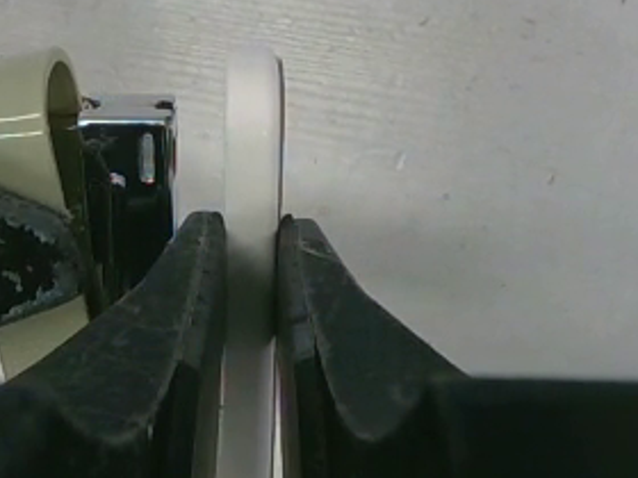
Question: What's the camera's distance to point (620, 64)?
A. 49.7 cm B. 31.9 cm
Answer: B. 31.9 cm

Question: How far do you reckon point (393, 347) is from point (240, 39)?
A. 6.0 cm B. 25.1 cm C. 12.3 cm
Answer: B. 25.1 cm

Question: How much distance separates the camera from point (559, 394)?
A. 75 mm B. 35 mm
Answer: B. 35 mm

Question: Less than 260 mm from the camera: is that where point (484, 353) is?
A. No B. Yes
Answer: A. No

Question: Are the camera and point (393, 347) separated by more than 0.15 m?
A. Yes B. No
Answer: B. No

